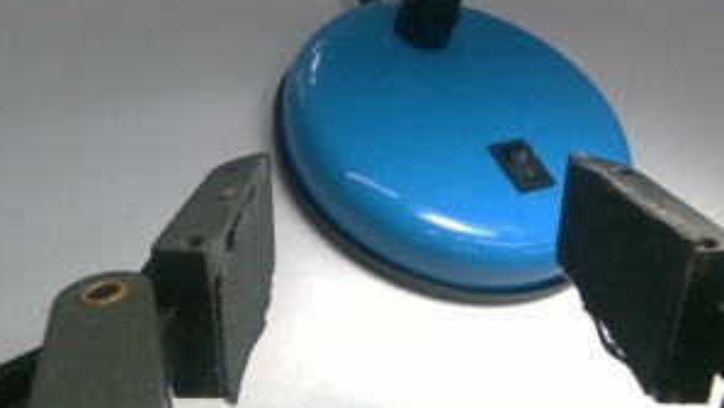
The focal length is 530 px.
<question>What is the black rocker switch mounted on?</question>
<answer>The round blue base</answer>
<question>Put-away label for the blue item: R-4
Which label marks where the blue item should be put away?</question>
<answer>The blue item should go to R-4.</answer>
<question>The surface at (x=533, y=129) — depth?</question>
<answer>19.5 cm</answer>
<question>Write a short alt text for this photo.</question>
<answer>Two dark gripper jaws are open in front of a glossy blue round base with a black switch.</answer>
<question>Compute the depth of the small black switch seen at (x=521, y=163) in camera coordinates.</question>
<answer>18.2 cm</answer>
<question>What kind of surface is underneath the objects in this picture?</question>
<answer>A plain whitish surface</answer>
